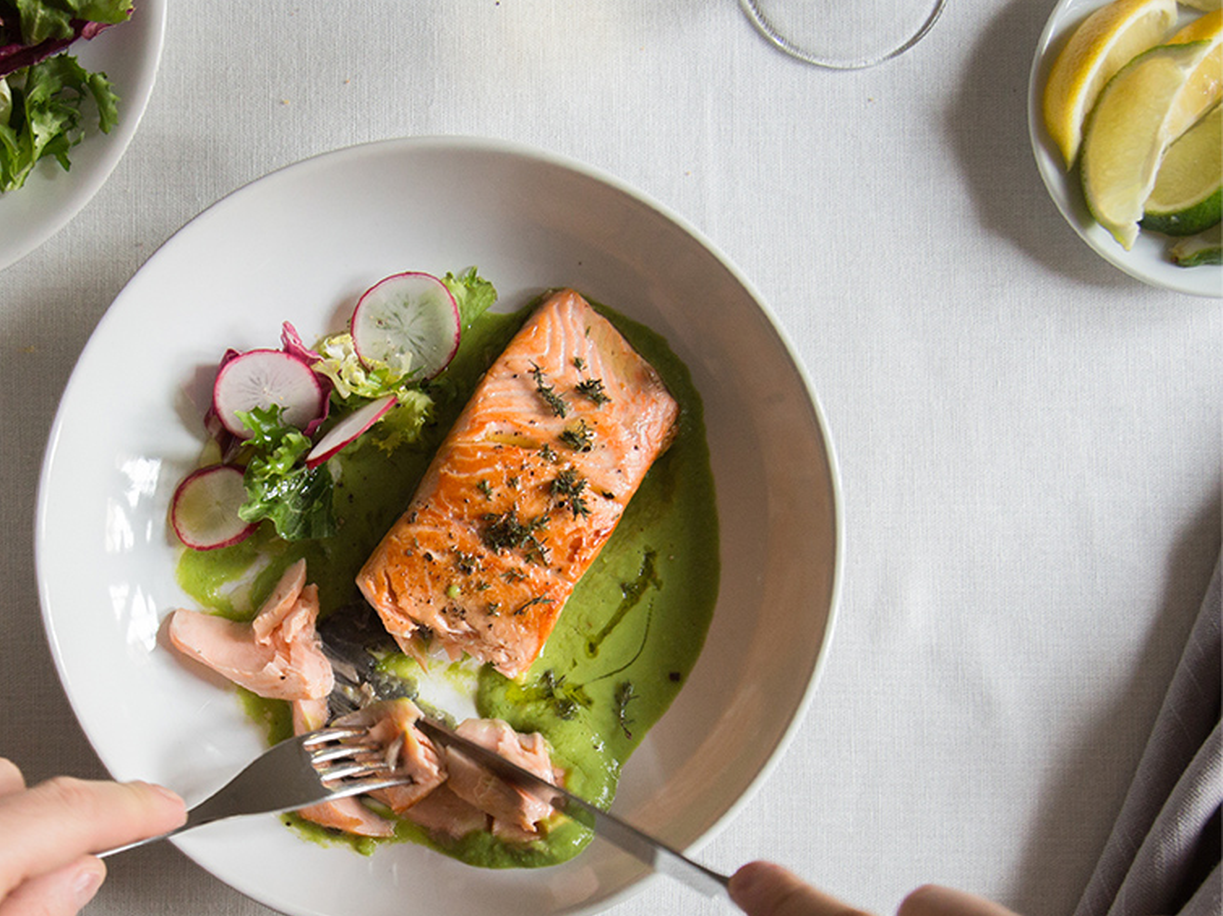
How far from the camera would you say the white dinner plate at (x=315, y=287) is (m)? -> 0.542m
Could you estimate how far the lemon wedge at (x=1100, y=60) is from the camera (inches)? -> 20.5in
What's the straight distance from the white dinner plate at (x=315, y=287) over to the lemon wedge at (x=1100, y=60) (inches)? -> 10.5in
